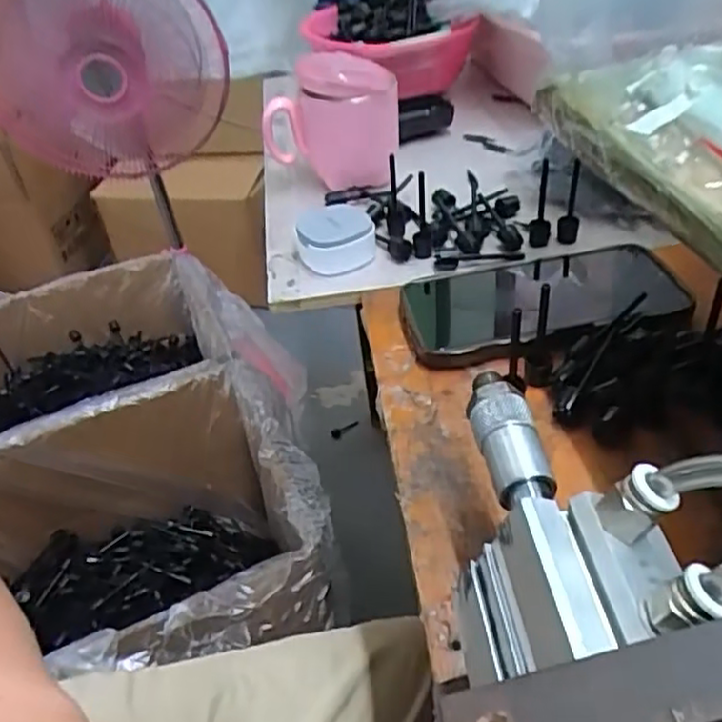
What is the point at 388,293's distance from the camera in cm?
45.4

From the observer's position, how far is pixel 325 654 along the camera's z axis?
439mm

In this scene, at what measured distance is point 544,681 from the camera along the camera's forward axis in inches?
6.19

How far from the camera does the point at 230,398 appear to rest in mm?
812

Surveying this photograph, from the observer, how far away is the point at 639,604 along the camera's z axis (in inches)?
6.93

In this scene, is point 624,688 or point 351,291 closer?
point 624,688

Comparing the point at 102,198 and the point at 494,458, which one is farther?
the point at 102,198

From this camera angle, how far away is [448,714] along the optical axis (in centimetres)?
16.0

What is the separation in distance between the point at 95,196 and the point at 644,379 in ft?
5.180

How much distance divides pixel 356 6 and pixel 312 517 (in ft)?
1.682

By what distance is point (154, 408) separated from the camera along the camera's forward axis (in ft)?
2.606

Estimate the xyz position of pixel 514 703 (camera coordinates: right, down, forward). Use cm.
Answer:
(3.6, 8.0, 15.5)

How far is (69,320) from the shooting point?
1.053 metres

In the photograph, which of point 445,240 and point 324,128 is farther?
point 324,128

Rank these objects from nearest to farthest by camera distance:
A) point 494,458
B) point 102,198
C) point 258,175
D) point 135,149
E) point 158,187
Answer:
point 494,458 < point 135,149 < point 158,187 < point 258,175 < point 102,198

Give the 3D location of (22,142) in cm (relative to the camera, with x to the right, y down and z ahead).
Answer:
(-50.7, -32.7, 100.0)

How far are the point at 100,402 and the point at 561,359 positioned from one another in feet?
1.972

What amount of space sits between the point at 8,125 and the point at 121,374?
40.1 cm

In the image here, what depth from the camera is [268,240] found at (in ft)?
1.704

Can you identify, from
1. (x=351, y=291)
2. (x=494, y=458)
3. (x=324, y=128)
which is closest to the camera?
(x=494, y=458)

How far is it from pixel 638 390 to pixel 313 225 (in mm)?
250

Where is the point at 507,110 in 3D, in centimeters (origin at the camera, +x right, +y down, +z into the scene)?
(14.6, -25.0, 66.6)

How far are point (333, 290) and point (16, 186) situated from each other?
1.471 metres
